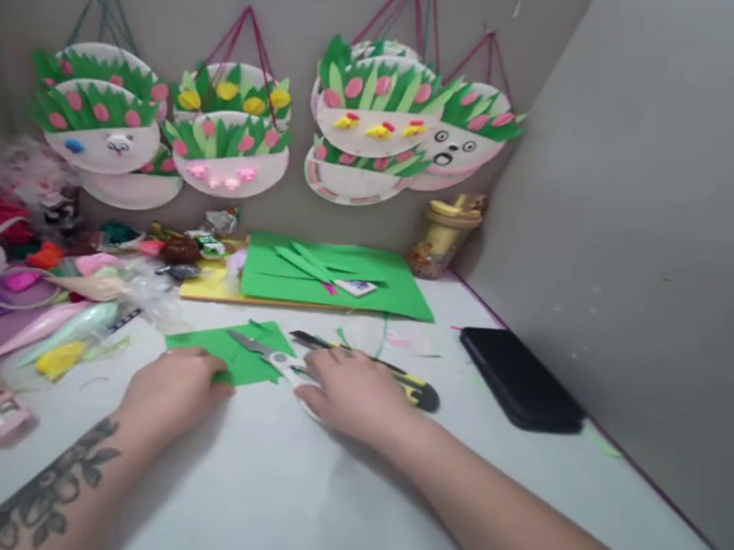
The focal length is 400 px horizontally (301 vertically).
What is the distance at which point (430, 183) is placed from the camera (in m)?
0.675

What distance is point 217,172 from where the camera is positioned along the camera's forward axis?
54.4 centimetres

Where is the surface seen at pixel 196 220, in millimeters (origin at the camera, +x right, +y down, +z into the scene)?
(-291, -122, 641)

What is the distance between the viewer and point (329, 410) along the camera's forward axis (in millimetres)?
397

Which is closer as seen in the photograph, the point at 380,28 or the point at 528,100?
the point at 380,28

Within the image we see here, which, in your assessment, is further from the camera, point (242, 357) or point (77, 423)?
point (242, 357)

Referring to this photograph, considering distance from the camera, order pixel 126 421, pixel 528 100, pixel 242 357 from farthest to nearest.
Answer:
1. pixel 528 100
2. pixel 242 357
3. pixel 126 421

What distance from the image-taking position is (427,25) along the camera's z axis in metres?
0.472

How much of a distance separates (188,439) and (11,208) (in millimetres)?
482

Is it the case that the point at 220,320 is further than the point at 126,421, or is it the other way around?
the point at 220,320

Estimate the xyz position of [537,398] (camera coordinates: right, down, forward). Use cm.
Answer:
(19.0, 18.6, 55.3)

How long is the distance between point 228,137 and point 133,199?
0.720ft

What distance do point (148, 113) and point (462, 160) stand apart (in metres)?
0.480

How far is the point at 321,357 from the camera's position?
1.443ft

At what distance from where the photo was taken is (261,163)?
560 millimetres

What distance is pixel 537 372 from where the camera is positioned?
59.7 centimetres

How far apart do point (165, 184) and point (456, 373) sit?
0.554 metres

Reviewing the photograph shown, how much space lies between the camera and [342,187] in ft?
2.030

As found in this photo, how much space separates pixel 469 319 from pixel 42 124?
29.18 inches

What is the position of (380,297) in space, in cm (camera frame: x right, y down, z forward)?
(1.8, 4.5, 64.7)

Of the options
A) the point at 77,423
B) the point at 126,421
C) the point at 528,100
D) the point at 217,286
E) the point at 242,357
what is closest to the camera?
the point at 126,421

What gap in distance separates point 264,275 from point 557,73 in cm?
57.7

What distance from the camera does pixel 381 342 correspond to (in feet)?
1.871
